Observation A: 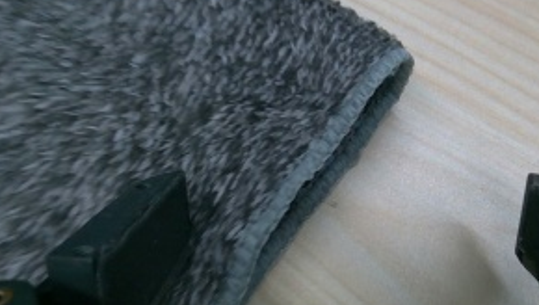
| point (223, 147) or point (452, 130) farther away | Point (452, 130). |
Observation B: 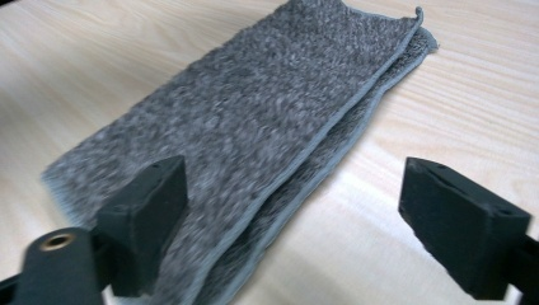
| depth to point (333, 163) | 169 mm. |
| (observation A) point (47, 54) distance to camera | 118 mm. |
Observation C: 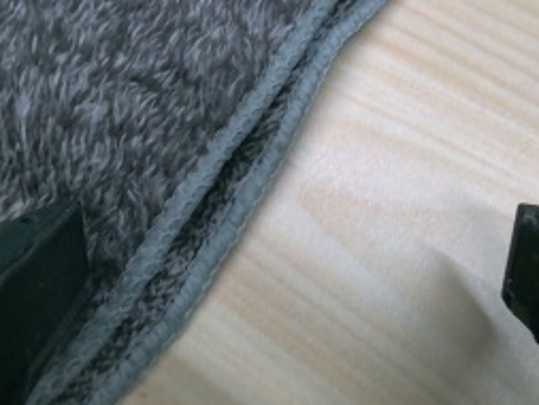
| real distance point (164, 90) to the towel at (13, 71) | 34 mm. |
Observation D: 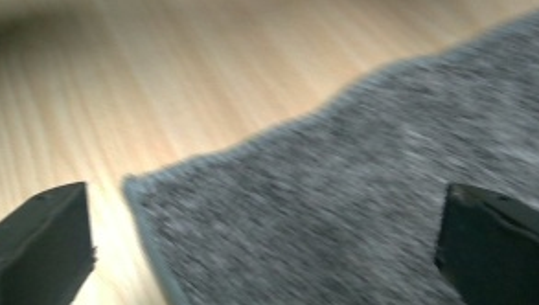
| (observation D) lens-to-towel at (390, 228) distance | 134 mm. |
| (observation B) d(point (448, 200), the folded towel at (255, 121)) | 137 mm. |
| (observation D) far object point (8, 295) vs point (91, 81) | Point (91, 81). |
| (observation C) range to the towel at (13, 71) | 98 mm. |
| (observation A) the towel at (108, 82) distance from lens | 111 mm. |
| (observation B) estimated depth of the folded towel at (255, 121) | 193 mm. |
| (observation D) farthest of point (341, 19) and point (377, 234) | Point (341, 19). |
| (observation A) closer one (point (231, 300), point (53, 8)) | Point (231, 300). |
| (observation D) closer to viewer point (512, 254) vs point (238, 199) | Point (512, 254). |
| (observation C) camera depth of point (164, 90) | 99 mm. |
